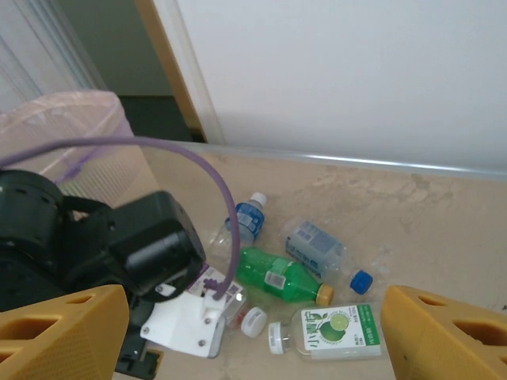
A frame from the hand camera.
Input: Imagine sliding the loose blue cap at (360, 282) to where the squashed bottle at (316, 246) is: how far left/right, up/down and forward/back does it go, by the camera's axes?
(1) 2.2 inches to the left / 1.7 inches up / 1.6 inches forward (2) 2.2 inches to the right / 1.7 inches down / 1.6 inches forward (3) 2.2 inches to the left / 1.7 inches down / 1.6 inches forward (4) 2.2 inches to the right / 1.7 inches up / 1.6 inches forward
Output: (1) 2.2 inches to the left / 1.7 inches up / 1.6 inches forward
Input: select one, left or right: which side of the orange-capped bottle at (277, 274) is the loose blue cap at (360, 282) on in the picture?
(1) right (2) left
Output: (1) right
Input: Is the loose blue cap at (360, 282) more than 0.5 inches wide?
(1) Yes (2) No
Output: (1) Yes
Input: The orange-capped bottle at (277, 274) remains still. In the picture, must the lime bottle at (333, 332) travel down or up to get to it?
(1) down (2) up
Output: (2) up
